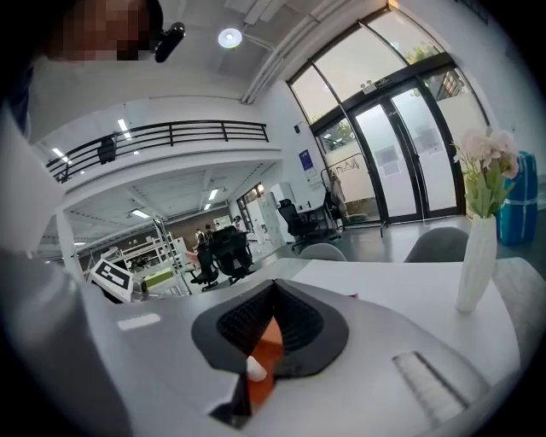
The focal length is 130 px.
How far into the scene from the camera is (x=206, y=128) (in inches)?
94.83

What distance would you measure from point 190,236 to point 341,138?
627.3cm

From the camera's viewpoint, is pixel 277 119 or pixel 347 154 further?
pixel 277 119

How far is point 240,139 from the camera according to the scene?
2886mm

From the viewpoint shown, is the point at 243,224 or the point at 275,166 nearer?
the point at 275,166

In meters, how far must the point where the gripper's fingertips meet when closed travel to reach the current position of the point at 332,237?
2.58

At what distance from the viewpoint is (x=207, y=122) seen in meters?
2.39

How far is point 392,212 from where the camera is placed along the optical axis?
1941mm

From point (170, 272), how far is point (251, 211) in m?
3.50

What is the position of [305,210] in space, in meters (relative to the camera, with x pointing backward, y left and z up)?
(-2.868, -0.697, 0.140)

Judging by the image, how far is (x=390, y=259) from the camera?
3.995 feet

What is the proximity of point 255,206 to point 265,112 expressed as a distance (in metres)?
3.23

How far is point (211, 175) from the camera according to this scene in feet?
9.86

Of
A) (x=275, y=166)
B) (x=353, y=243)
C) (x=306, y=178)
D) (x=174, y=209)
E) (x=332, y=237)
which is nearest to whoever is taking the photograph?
(x=353, y=243)

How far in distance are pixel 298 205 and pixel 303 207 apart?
0.18m

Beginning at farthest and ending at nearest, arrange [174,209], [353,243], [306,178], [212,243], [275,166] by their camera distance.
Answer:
[174,209] > [275,166] > [306,178] > [353,243] > [212,243]

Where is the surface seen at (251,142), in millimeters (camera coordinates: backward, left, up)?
(-2754, 563, 1731)

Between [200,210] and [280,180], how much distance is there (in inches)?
143.38

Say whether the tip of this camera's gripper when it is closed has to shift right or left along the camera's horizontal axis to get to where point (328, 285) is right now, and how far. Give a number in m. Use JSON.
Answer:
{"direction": "right", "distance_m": 0.190}

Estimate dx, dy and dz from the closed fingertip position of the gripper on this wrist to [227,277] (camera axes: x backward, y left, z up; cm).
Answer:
(-262.5, 111.0, -138.0)

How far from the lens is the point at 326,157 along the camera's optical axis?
2.67 meters

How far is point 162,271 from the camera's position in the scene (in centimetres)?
224.2

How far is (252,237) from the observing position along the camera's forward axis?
565.0 cm

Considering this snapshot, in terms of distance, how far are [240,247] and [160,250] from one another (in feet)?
19.80

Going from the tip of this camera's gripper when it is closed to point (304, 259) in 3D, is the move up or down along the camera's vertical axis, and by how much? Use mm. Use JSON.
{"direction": "down", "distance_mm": 192}

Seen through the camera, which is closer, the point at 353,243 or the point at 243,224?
the point at 353,243

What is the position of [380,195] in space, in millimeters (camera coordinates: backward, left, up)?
(-2033, -2020, 411)
